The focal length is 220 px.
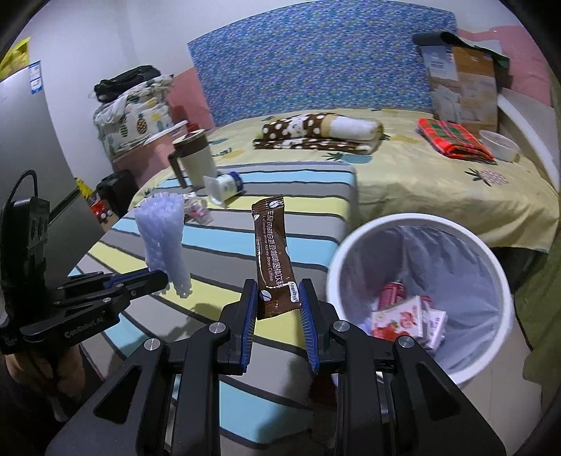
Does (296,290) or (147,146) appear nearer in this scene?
(296,290)

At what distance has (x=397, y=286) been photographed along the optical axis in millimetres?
319

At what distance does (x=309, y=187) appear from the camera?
40.2cm

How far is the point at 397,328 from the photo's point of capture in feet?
0.660

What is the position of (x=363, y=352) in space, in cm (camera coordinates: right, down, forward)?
(3.0, 4.0, 6.1)

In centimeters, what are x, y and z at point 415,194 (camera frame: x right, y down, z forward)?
(36.9, -9.9, 47.1)

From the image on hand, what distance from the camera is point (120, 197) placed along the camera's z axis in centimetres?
106.4

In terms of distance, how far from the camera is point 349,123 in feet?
2.116

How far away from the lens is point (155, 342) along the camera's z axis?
0.064 m

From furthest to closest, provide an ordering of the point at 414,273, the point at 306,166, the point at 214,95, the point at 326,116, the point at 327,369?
the point at 214,95, the point at 326,116, the point at 306,166, the point at 414,273, the point at 327,369

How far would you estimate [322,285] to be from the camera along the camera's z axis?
23.3 centimetres

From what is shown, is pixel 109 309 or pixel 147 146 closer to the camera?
pixel 109 309

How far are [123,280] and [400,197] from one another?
0.592 m

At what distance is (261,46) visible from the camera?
3.482 feet

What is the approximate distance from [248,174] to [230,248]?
0.831 feet

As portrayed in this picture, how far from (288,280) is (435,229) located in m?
0.268

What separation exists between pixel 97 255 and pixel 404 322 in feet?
2.024
